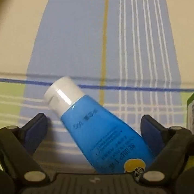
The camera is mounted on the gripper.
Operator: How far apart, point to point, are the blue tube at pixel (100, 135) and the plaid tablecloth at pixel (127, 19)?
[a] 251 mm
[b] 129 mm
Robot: b
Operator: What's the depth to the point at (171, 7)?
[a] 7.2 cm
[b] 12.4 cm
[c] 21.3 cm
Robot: c
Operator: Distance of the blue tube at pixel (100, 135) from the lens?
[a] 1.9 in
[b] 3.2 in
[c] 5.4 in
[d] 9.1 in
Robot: c
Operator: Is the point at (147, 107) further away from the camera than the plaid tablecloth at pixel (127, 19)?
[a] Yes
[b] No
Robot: b
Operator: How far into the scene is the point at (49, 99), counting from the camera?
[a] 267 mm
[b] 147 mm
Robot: b
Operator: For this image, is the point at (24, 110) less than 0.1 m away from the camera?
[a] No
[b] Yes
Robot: a
